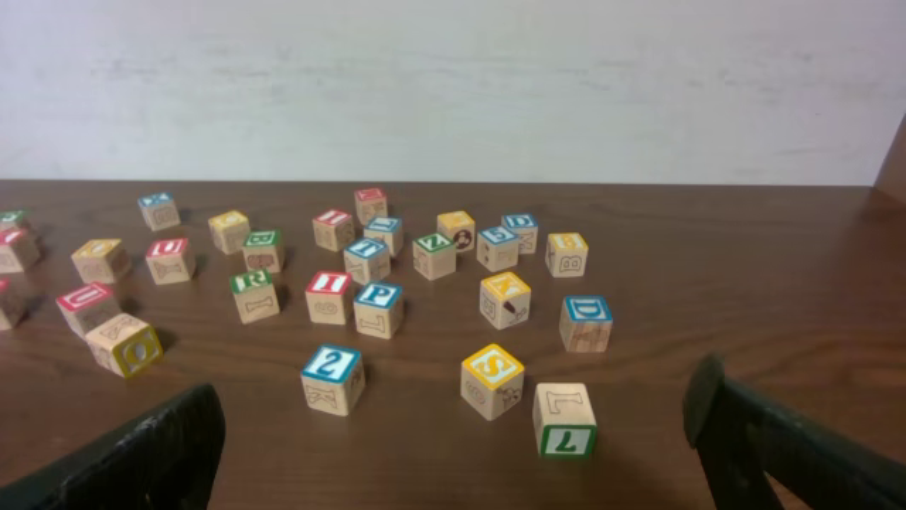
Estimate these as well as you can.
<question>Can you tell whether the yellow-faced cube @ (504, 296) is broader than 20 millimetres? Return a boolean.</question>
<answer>true</answer>
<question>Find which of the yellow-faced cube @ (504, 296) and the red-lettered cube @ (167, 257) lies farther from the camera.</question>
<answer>the red-lettered cube</answer>
